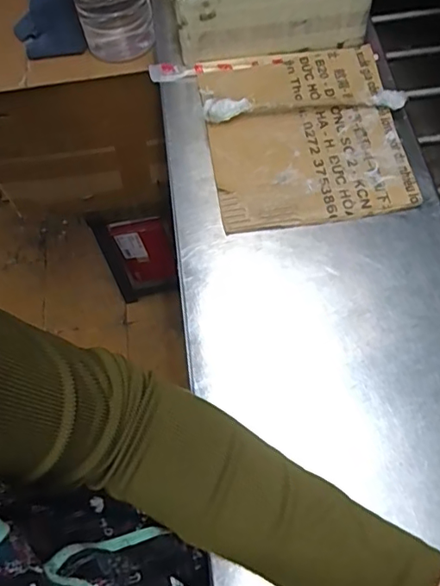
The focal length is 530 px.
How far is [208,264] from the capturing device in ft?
1.491

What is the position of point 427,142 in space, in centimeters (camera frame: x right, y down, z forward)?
(21.6, -15.7, 54.7)

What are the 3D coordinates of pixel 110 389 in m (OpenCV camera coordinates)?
(-0.066, 0.058, 0.321)

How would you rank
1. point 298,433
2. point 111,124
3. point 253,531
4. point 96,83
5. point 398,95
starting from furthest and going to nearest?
point 111,124 > point 96,83 > point 398,95 > point 298,433 > point 253,531

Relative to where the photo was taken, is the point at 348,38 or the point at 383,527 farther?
the point at 348,38

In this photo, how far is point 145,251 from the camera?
114.6cm

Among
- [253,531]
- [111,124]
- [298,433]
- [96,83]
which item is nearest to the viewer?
[253,531]

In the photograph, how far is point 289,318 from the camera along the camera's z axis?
1.406 ft

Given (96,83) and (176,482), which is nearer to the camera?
(176,482)

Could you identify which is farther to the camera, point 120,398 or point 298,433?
point 298,433

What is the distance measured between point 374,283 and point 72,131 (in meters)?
0.520

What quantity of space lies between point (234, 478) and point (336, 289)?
0.604 feet

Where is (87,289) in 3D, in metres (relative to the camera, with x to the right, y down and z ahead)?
(-0.358, -0.009, 1.430)

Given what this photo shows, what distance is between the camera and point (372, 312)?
16.84 inches

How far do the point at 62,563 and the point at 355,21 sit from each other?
0.542 metres

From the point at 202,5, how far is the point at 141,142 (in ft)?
1.103

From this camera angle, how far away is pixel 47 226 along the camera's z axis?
55.90 inches

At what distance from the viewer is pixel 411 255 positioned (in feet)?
1.470

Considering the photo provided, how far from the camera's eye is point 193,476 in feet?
1.067

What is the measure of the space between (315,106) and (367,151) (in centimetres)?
7.2

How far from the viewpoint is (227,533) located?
12.94 inches

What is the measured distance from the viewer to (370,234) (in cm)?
45.8

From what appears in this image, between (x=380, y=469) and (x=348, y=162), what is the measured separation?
265 millimetres
